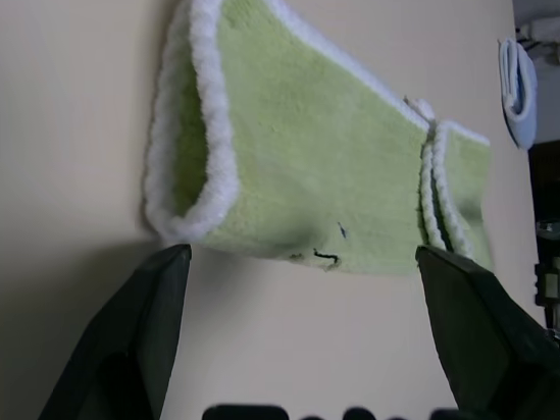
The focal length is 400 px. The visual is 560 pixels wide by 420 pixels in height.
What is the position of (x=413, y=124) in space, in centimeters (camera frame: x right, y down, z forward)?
(8.7, -5.6, 26.7)

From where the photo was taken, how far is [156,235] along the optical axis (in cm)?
13.6

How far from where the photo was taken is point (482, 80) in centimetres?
58.9

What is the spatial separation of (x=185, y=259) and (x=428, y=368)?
273 millimetres

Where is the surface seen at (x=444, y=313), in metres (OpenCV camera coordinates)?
(0.042, 0.027, 0.104)

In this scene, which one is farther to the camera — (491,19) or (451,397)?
(491,19)

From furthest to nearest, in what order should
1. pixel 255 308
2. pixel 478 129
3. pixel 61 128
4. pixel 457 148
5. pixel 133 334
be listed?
pixel 478 129
pixel 457 148
pixel 255 308
pixel 61 128
pixel 133 334

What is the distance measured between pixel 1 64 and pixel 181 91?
5.1 cm

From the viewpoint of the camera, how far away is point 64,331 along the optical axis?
0.358ft

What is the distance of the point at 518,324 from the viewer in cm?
8.1

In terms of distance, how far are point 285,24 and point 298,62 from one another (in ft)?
0.057

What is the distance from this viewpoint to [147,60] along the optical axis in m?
0.138

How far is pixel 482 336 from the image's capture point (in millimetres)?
85

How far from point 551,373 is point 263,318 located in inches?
4.70

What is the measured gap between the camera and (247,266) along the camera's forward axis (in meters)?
0.170

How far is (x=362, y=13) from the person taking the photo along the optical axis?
0.919 feet

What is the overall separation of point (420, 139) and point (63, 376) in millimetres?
262

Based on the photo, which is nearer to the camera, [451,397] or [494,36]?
[451,397]

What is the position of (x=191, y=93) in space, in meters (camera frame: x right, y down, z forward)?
(-0.030, -0.039, 0.134)

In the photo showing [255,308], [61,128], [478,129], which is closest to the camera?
[61,128]

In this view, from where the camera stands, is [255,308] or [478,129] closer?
[255,308]

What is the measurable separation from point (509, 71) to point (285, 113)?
2.168 ft

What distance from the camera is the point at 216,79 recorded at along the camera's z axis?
0.124m
